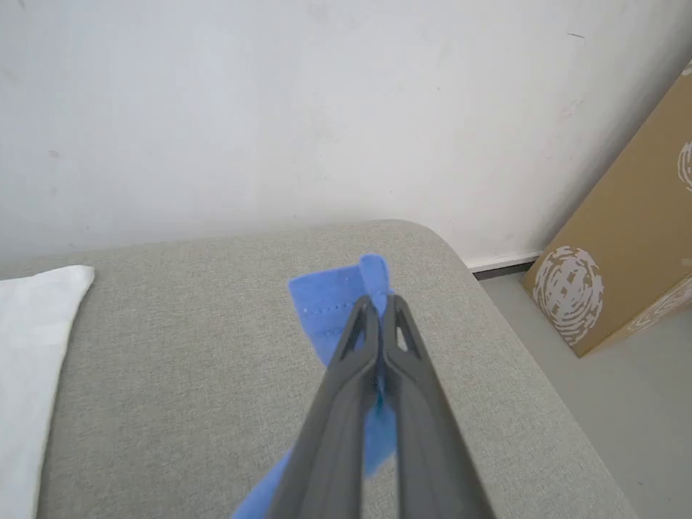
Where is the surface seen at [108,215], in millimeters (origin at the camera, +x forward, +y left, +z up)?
(479, 302, 56)

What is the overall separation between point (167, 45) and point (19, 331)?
0.940ft

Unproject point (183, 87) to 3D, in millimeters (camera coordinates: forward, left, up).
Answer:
(392, 172, 183)

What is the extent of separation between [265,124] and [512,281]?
2.546 feet

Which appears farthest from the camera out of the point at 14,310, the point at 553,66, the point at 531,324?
the point at 531,324

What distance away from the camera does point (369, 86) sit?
0.450 meters

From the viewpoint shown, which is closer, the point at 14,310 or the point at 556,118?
the point at 14,310

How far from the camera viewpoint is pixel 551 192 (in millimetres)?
747

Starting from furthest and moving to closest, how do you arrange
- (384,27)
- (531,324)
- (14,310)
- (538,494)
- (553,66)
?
(531,324) > (553,66) > (384,27) > (14,310) > (538,494)

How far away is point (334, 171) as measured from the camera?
534mm

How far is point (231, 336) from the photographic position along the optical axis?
313 millimetres

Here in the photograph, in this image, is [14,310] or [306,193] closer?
[14,310]

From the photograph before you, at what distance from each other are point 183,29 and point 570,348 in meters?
0.941

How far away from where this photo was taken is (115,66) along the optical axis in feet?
1.181

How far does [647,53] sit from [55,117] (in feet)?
2.784

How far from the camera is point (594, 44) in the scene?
0.496 m

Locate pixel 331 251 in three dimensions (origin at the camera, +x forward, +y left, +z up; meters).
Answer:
(0.408, 0.015, 0.008)

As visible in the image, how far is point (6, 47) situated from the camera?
0.323 meters

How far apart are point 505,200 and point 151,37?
64.3 centimetres

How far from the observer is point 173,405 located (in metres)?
0.267

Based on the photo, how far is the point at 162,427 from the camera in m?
0.255

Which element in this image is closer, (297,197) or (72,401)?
(72,401)

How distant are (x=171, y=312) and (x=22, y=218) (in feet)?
0.916
